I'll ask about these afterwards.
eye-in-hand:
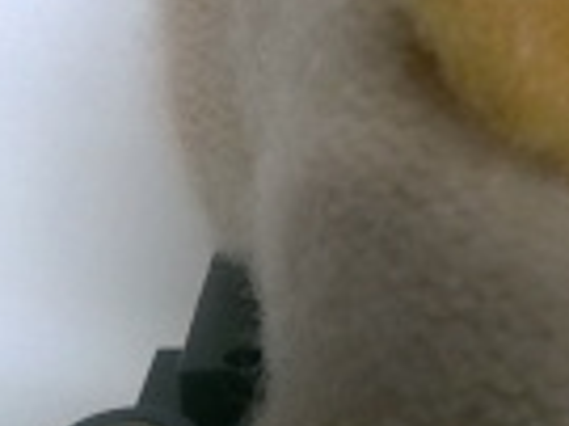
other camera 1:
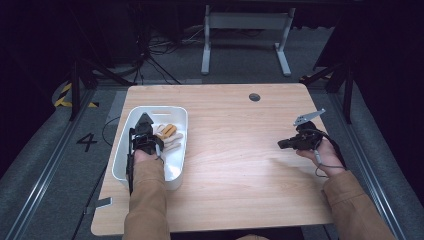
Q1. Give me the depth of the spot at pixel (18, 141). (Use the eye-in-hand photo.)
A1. 13.1cm

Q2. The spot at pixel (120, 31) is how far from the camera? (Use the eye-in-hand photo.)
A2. 13.3cm

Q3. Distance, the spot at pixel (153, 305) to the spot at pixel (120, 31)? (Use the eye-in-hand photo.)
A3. 3.8cm

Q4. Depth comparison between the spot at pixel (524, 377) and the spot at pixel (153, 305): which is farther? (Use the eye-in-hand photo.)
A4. the spot at pixel (153, 305)

